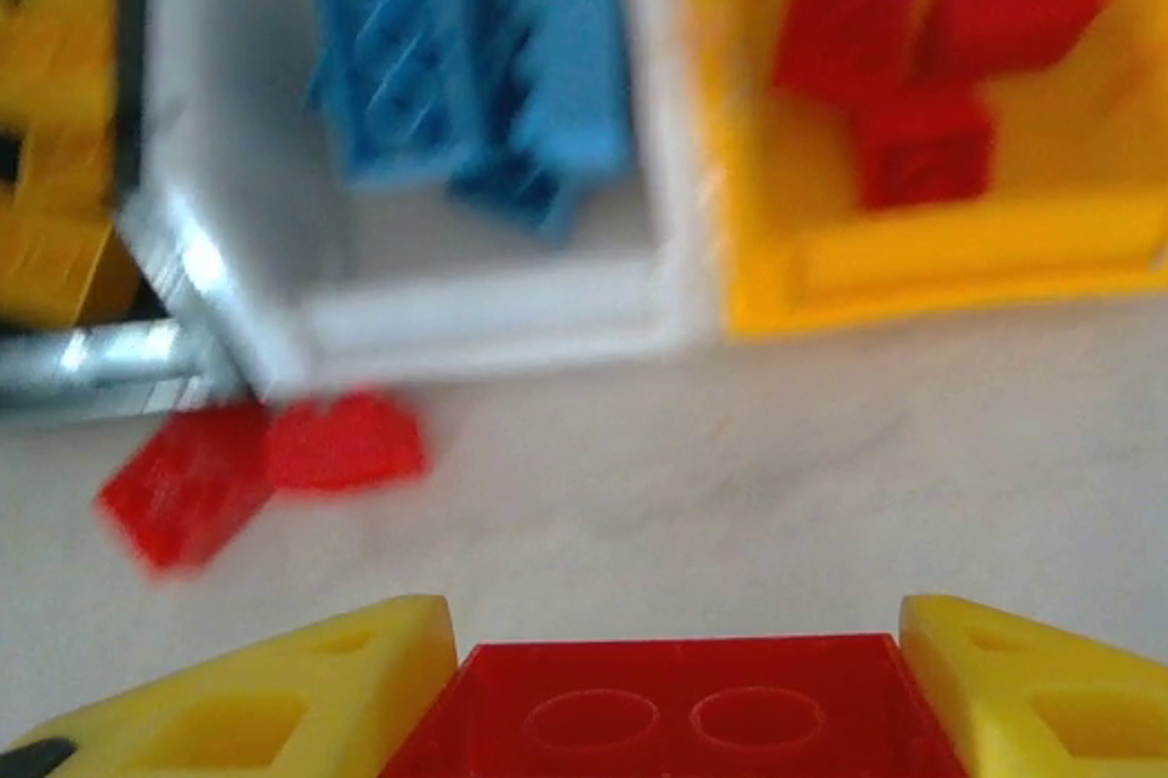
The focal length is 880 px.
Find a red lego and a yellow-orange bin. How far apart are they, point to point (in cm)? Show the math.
Red lego: pixel (796, 738), depth ≈ 7.5 cm
Yellow-orange bin: pixel (1135, 148), depth ≈ 22.5 cm
Offset across the image ≈ 13.7 cm
Depth offset = 22.5 - 7.5 = 15.0 cm
Straight-line distance = √(offset across the image² + depth offset²) = √(13.7² + 15.0²) = 20.3 cm
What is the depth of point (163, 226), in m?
0.194
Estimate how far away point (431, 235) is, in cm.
26.3
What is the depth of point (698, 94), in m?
0.182
